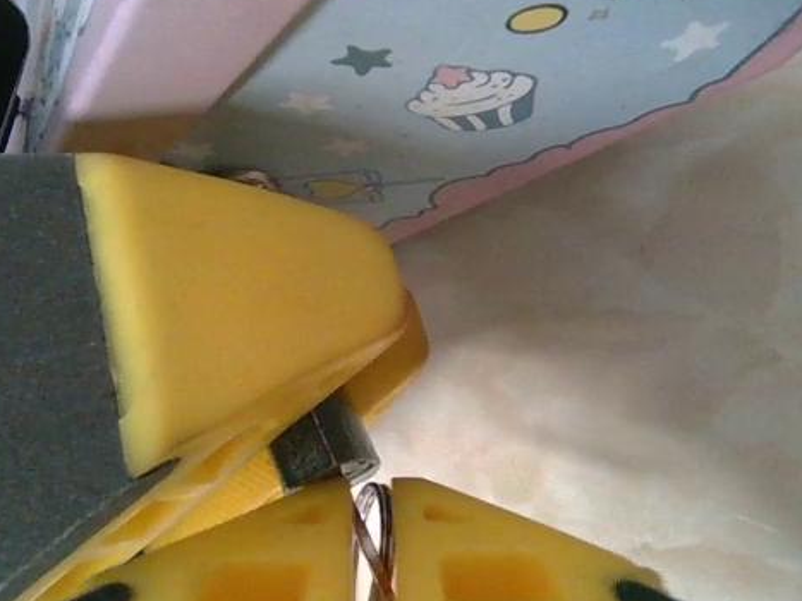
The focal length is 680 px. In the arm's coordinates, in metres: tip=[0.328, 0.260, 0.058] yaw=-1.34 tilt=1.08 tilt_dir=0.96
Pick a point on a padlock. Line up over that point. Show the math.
Padlock: at (325, 442)
Spot straight below the gripper: (370, 511)
Offset right in the image ≈ -0.004 m
Offset up in the image ≈ 0.010 m
Image right, in the arm's axes = (cos(yaw), sin(yaw)) = (cos(-1.34), sin(-1.34)) = (0.229, -0.973)
Image up, in the arm's axes = (-sin(yaw), cos(yaw)) = (0.973, 0.229)
Move = offset right × image right + offset up × image up = -0.004 × (0.229, -0.973) + 0.010 × (0.973, 0.229) = (0.009, 0.006) m
Target = tip + move = (0.328, 0.260) + (0.009, 0.006) = (0.337, 0.266) m
Distance to move = √(0.009² + 0.006²) = 0.011 m
Lined up to begin with (within 0.02 m)? 0.011 < 0.02, so yes
